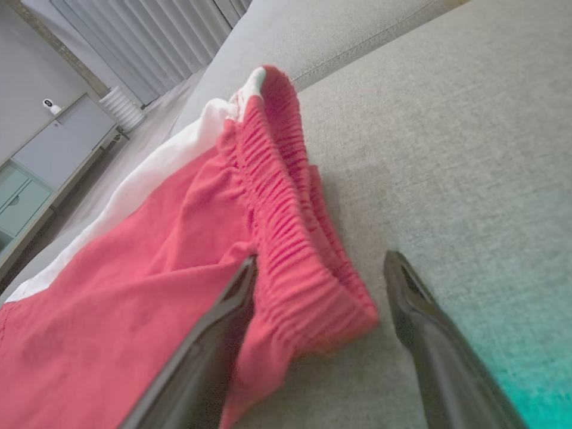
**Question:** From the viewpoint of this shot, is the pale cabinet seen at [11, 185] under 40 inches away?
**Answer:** no

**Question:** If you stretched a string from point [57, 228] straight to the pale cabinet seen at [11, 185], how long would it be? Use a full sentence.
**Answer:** The Euclidean distance from point [57, 228] to the pale cabinet seen at [11, 185] measures 14.8 inches.

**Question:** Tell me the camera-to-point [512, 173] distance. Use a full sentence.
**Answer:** The range from the camera to point [512, 173] is 3.7 inches.

